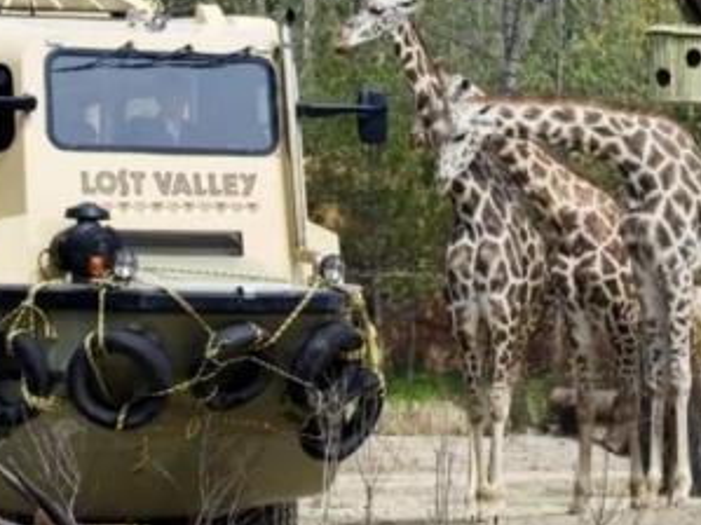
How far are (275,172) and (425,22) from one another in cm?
2188

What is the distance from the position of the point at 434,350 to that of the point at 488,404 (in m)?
12.0

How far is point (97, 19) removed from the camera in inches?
670

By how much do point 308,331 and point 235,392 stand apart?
0.43m

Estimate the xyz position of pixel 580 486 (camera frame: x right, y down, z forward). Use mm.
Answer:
(1414, 1377, 21431)

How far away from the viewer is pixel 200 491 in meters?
16.5

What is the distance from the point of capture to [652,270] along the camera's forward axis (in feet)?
72.4

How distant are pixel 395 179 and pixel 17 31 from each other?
1739 centimetres

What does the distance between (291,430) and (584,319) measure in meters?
8.17

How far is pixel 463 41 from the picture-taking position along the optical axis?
127 ft

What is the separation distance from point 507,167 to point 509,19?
11.9m

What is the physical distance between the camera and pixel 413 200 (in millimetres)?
34104

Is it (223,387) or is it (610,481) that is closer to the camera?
(223,387)

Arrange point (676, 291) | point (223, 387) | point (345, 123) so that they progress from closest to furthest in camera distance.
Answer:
point (223, 387) → point (676, 291) → point (345, 123)

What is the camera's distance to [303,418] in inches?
639

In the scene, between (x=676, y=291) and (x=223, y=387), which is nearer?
(x=223, y=387)

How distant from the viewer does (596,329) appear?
83.2ft

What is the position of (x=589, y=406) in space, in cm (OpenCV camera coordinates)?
(149, 90, 2166)

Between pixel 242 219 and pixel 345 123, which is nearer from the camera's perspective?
pixel 242 219

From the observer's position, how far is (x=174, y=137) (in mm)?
16869

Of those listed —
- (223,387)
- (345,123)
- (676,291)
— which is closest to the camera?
(223,387)

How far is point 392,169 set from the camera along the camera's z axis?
33944mm

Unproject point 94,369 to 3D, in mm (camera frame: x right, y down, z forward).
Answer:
(-1148, 478, 15740)
